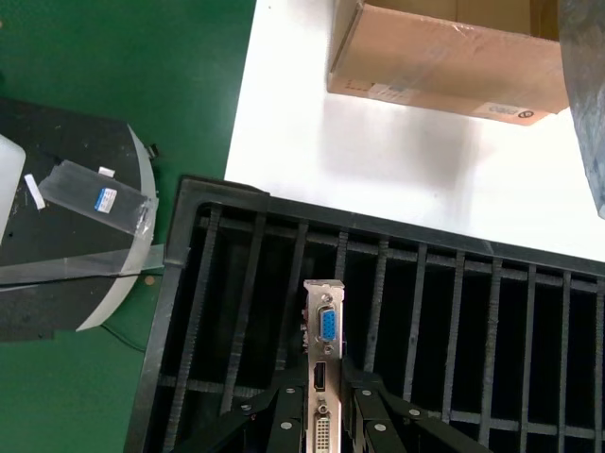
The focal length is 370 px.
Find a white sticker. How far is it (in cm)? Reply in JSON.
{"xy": [106, 198], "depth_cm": 86.6}
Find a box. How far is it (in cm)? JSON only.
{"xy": [482, 58], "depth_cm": 39.3}
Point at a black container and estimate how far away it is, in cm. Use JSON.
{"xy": [482, 330], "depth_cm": 36.2}
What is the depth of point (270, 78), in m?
0.488
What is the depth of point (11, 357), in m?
1.000
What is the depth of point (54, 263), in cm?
83.0
